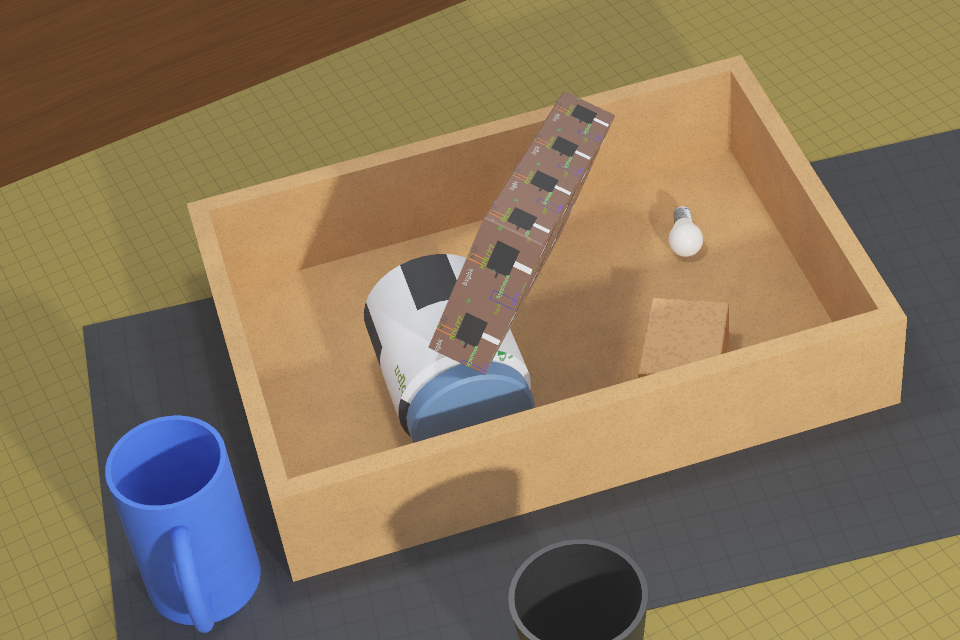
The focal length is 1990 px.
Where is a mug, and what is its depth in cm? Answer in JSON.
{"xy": [188, 530], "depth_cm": 108.0}
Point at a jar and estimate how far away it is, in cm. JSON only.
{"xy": [428, 374], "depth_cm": 115.7}
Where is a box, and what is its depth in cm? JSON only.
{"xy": [520, 233], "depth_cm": 108.9}
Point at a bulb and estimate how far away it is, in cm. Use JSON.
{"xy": [685, 233], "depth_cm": 129.1}
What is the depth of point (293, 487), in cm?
111.0
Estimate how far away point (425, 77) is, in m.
1.467
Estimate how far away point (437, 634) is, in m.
1.124
